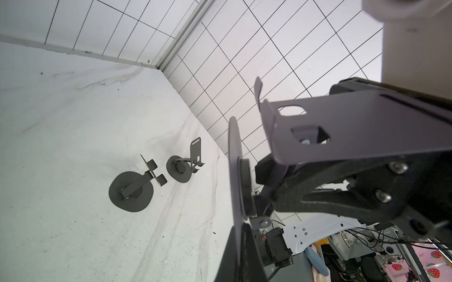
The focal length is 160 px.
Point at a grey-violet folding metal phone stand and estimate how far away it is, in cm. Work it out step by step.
Location: (179, 169)
Edge pixels: (170, 175), (200, 153)
Size in the image = √((200 - 170)² + (175 - 153)²) = 37 px
Actual size ≈ 9.9 cm
Distance from the camera = focal length × actual size / size in the image = 160 × 9.9 / 37 = 42.8 cm
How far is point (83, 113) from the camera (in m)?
0.341
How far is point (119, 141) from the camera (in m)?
0.370
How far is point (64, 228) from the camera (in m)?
0.234
